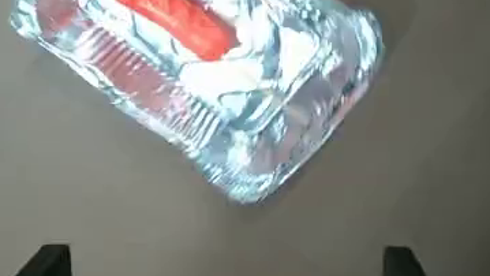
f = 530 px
fingertip plane to the pan at (270,109): 237 millimeters
shift to point the gripper at the pan at (270,109): Right: 13 millimeters, then up: 1 millimeter
